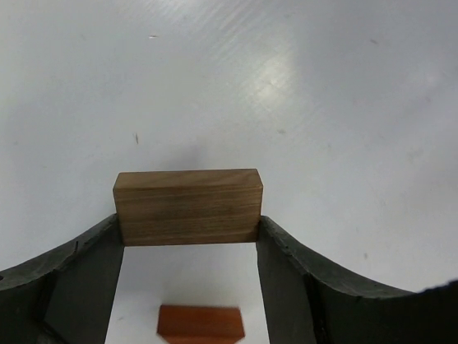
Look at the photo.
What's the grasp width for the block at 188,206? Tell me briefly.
Something like 3.2 cm.
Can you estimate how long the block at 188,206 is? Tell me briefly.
About 5.8 cm.
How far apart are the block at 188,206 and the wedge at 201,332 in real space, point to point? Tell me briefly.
Looks like 12.6 cm.
